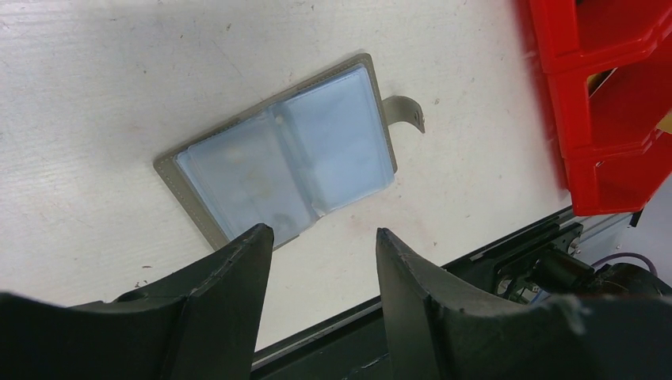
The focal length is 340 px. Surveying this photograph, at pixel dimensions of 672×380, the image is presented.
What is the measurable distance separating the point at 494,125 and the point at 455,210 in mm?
95

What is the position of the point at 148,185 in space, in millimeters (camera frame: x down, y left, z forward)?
(-5, 113, 208)

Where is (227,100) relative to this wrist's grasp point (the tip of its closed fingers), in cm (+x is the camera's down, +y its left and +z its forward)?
(-7.5, 6.1, 6.2)

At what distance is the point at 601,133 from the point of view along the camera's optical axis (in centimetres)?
36.7

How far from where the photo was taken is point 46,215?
18.9cm

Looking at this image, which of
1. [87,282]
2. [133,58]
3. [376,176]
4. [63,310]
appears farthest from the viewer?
[376,176]

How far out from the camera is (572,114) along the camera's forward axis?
0.336 meters

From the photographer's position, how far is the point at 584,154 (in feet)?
1.219

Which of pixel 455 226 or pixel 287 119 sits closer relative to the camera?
pixel 287 119

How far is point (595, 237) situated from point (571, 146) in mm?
328

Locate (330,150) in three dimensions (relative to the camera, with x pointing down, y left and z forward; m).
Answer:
(-0.032, 0.002, 0.245)

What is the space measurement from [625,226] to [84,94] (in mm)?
844

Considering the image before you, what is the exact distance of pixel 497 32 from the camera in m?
0.297

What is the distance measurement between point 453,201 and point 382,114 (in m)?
0.149

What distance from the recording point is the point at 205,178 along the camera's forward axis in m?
0.217

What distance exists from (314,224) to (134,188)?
0.127 meters

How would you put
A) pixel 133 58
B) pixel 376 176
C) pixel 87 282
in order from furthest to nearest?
1. pixel 376 176
2. pixel 87 282
3. pixel 133 58

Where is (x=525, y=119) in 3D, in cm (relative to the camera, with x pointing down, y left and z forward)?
(-8.0, -20.7, 36.7)

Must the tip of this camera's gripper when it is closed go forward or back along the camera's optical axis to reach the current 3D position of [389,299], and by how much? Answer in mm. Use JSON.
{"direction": "back", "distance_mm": 40}

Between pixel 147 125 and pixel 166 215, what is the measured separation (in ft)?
0.195

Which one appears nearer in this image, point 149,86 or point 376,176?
point 149,86

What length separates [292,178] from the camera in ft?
0.800

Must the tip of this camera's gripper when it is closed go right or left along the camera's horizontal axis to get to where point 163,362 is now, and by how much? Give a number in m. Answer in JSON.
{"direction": "left", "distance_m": 0.025}

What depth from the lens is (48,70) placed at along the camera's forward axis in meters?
0.165

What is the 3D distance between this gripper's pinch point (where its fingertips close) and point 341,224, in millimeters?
149

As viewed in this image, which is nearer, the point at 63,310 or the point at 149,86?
the point at 63,310

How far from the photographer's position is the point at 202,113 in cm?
20.7
